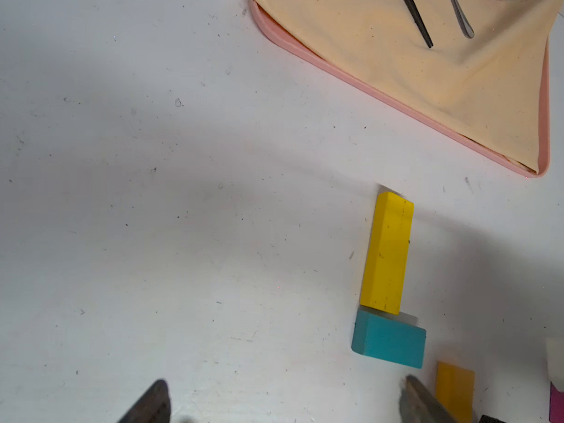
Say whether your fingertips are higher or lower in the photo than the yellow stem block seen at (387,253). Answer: lower
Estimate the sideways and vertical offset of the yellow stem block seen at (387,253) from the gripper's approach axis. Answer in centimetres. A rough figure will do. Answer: right: 8cm; down: 5cm
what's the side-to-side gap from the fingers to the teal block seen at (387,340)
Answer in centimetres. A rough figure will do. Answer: right: 8cm
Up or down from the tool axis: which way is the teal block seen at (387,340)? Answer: down
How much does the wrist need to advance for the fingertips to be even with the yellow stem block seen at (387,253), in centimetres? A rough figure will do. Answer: about 15cm
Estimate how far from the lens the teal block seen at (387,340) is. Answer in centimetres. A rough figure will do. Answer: about 24cm
